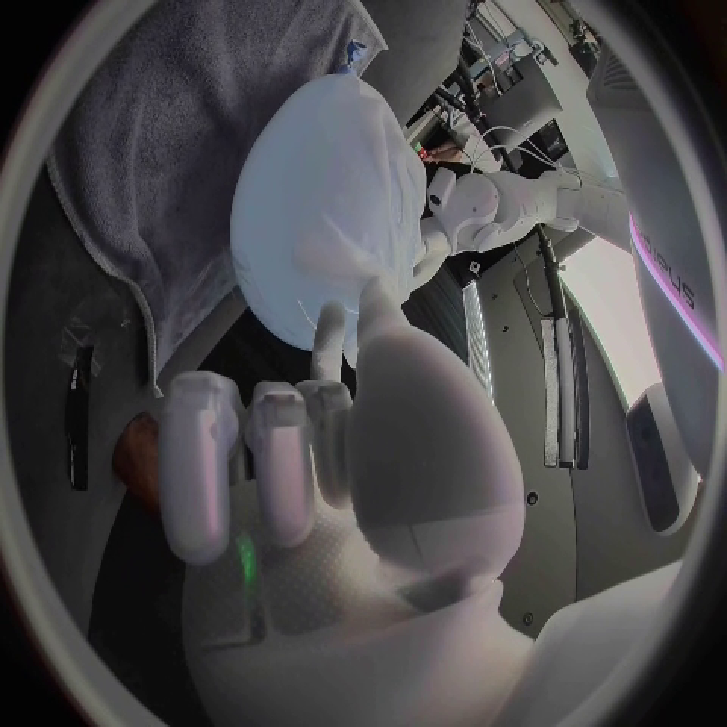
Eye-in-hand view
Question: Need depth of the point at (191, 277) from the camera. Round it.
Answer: about 15 centimetres

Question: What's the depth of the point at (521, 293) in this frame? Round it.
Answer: about 152 centimetres

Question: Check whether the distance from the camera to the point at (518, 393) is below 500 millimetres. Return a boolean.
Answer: false

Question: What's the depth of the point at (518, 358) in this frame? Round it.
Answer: about 132 centimetres

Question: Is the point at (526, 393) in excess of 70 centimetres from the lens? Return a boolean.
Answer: true

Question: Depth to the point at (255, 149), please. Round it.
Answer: about 10 centimetres

